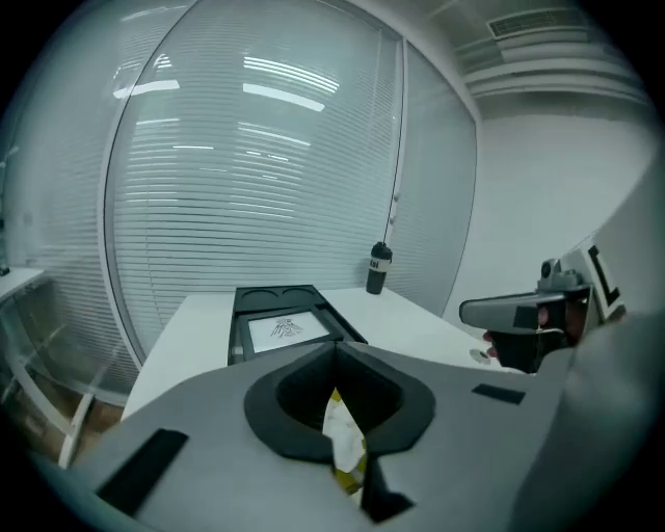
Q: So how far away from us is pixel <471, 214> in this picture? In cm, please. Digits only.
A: 112.7
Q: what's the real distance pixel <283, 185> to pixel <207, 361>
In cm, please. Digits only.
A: 48.9
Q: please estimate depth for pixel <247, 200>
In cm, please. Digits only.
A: 41.5
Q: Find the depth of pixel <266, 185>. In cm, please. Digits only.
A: 42.6
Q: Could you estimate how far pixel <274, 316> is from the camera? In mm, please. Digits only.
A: 265
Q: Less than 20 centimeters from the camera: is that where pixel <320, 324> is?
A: No.
